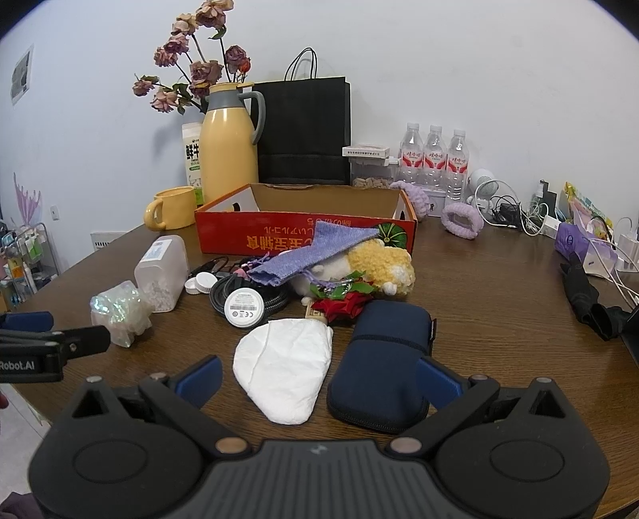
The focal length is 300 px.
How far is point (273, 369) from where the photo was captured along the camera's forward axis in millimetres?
229

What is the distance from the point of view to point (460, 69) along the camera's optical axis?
0.571 meters

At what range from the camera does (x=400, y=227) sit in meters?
0.383

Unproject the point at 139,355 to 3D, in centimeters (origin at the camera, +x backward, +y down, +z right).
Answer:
(-24.9, 6.7, -17.9)

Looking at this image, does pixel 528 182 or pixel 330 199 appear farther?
pixel 528 182

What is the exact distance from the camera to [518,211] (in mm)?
648

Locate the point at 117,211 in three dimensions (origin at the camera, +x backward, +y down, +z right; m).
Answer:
(-1.044, -0.332, -0.885)

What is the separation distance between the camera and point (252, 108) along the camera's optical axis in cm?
67.0

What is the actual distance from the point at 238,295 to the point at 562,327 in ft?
1.300

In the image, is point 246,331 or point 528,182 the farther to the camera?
point 528,182

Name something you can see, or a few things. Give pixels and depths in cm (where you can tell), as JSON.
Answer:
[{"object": "white milk carton", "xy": [193, 158]}, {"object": "yellow thermos jug", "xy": [229, 148], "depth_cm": 57.9}, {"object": "red cardboard box", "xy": [306, 236], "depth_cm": 41.2}]

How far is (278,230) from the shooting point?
1.357 ft

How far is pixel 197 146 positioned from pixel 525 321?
0.804 metres

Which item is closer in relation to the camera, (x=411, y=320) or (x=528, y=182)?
(x=411, y=320)

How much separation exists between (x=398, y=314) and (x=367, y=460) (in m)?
0.224

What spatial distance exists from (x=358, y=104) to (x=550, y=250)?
614 millimetres

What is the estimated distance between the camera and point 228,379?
23.2 cm

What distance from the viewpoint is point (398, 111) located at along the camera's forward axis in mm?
680
